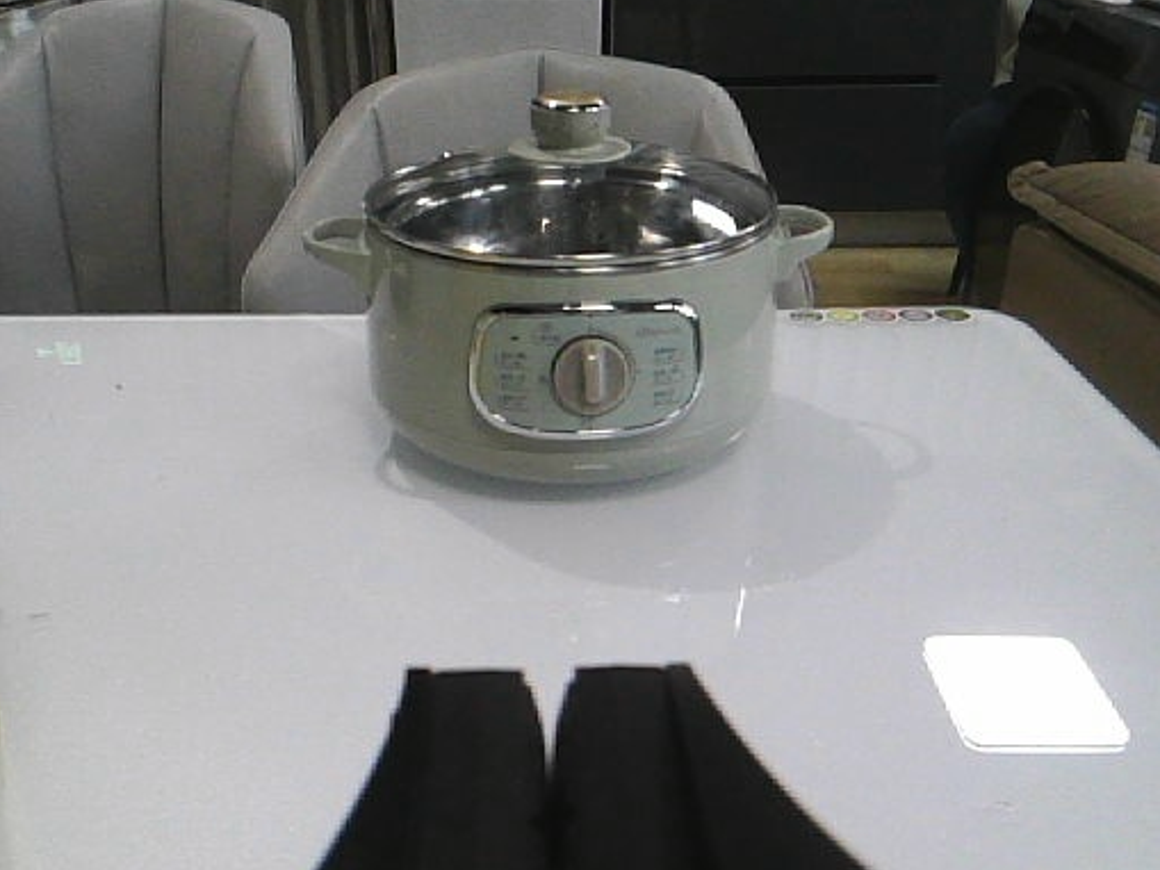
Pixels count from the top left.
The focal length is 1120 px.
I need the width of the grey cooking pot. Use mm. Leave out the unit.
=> 251
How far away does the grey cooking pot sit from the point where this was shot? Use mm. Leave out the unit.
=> 556
